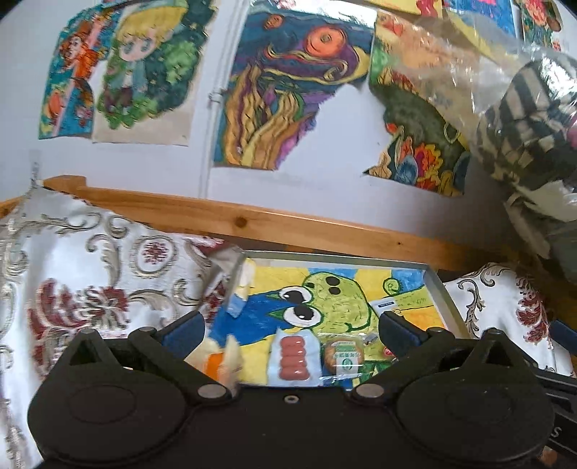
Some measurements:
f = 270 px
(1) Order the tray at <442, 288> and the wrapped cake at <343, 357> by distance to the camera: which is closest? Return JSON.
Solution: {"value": "wrapped cake"}
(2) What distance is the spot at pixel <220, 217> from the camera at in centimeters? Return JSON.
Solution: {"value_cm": 45.5}
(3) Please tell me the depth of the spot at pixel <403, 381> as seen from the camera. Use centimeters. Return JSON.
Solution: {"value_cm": 6.3}
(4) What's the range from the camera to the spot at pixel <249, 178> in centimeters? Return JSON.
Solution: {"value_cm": 50.1}
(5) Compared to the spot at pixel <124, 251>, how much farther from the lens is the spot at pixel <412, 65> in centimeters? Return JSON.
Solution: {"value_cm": 8.2}
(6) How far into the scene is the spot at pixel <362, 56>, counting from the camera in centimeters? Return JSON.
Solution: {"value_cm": 41.3}
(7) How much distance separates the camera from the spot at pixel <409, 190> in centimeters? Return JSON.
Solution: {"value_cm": 50.5}
